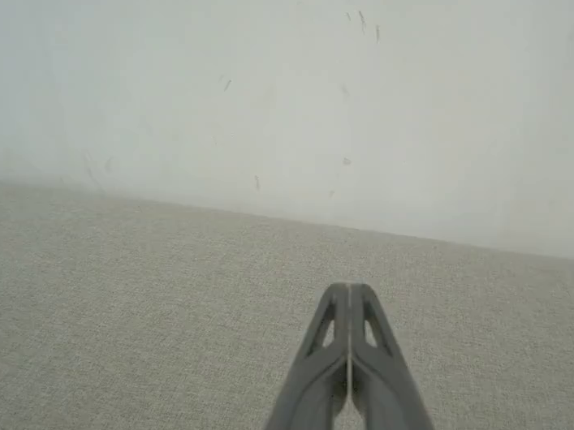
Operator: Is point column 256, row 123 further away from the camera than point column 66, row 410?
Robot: Yep
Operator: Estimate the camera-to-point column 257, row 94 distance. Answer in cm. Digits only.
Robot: 52.9
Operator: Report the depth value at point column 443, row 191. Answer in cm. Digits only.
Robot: 50.5
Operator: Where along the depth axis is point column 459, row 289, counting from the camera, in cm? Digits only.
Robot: 33.7
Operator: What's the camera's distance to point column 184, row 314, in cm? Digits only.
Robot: 31.3
